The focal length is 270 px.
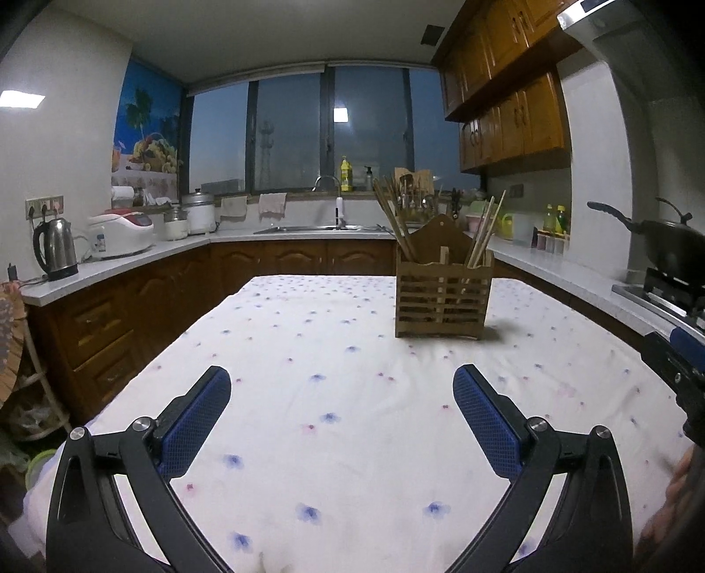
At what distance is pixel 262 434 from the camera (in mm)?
213

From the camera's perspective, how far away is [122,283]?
80.6 centimetres

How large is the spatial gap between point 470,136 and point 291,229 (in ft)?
4.83

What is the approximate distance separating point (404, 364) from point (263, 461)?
21.1 centimetres

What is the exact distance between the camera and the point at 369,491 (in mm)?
157

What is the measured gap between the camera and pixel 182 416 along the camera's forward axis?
0.224 feet

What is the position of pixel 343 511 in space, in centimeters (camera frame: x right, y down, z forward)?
(0.3, 15.2, 14.1)

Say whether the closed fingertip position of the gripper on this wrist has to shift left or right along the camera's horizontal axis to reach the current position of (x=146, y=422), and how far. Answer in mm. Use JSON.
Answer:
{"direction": "left", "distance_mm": 59}

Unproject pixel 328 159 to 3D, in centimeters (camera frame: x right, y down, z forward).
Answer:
(-9.0, -103.3, 199.5)

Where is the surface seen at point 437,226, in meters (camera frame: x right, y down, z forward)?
(0.159, -0.101, 0.411)

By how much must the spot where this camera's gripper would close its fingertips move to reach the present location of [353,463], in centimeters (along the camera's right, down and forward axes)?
(1.2, 10.3, 5.5)

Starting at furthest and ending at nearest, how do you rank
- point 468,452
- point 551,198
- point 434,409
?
point 551,198
point 434,409
point 468,452

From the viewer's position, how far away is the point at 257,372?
31.1 centimetres

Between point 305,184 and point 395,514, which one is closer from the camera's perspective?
point 395,514

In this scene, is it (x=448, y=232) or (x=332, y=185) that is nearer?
(x=448, y=232)

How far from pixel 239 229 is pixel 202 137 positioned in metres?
1.07

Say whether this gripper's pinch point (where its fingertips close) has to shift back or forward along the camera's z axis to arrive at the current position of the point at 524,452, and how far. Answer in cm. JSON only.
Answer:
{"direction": "back", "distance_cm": 7.7}

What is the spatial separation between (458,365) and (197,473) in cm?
31.4

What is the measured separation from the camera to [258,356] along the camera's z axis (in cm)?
34.6

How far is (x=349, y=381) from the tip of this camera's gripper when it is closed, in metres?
0.18

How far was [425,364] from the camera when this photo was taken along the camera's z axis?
1.074 feet

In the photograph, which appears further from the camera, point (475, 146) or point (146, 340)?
point (475, 146)

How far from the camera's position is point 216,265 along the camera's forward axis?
1.53 m

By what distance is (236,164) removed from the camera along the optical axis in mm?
2025

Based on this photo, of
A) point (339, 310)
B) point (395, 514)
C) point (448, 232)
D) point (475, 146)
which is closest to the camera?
point (395, 514)

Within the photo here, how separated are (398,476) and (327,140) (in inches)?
87.98

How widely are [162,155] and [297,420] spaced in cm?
239.9
